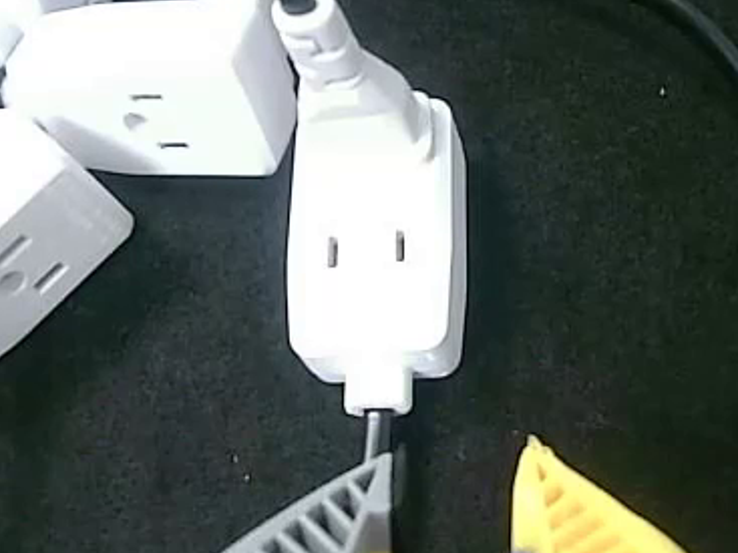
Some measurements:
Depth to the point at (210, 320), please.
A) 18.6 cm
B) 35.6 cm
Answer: A
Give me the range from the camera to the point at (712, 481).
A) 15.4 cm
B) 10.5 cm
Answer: A
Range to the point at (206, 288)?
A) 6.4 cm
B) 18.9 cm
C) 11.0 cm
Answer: B
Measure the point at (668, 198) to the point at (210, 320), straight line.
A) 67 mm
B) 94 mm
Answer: B
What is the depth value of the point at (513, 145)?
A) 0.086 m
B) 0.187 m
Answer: B
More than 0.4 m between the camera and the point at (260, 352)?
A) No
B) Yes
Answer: A
